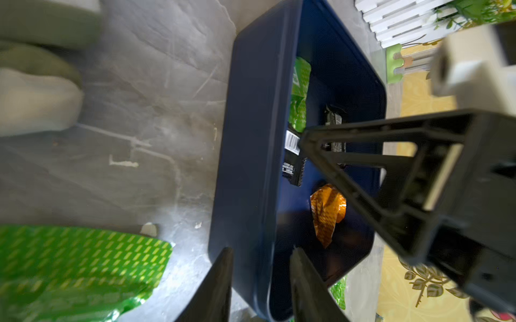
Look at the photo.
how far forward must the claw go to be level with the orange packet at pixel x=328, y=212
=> 3.8 in
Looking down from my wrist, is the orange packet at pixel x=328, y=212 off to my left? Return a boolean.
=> False
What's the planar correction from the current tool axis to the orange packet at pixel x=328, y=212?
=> Right by 3.2 in / down by 2.4 in
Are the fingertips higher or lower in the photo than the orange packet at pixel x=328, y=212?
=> Lower
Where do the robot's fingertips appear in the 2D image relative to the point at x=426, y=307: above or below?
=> Above
